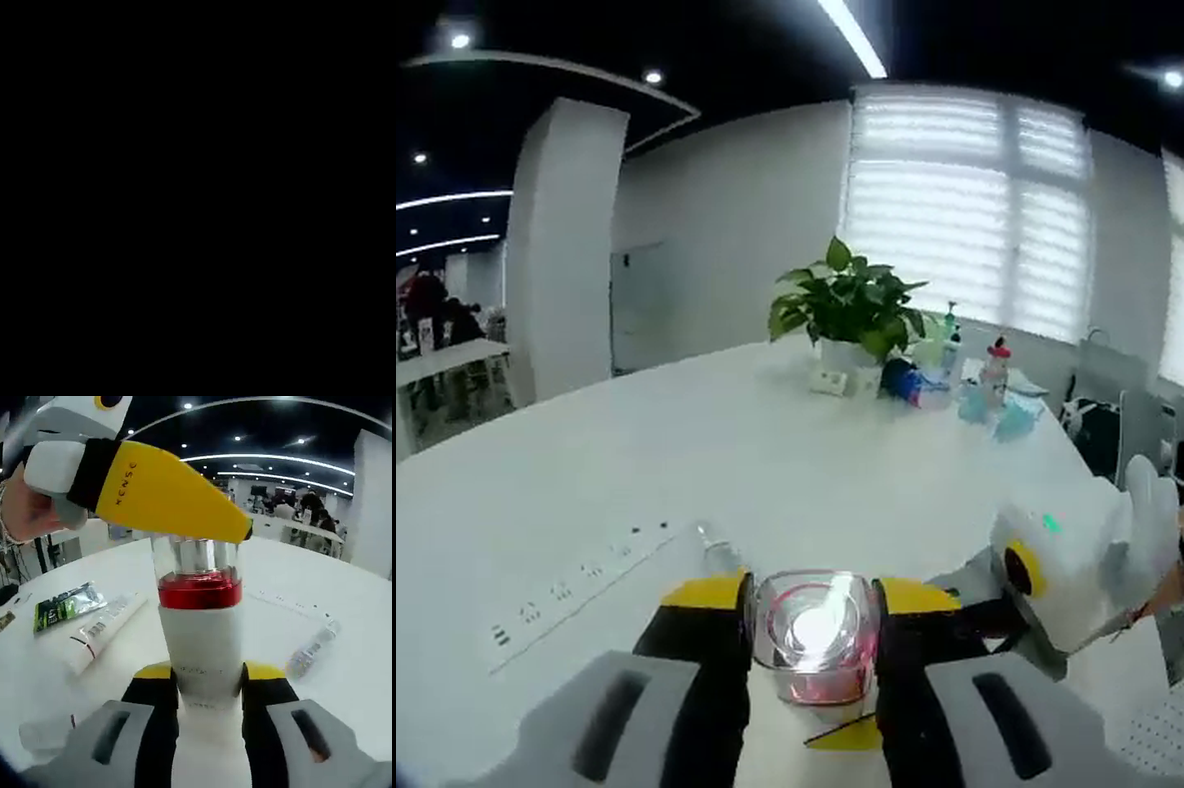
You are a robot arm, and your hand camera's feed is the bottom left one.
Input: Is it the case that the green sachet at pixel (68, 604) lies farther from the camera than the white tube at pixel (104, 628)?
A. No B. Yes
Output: B.
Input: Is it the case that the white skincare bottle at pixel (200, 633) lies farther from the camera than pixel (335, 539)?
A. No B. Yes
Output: A.
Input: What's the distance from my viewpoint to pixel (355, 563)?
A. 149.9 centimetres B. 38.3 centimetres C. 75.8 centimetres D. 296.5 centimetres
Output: A.
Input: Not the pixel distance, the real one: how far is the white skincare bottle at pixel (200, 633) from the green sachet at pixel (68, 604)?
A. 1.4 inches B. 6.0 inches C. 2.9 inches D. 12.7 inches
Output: D.
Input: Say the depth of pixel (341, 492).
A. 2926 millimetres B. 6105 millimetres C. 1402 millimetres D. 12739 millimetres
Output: A.
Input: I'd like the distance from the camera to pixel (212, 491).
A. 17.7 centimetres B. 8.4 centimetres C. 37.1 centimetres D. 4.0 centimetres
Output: D.
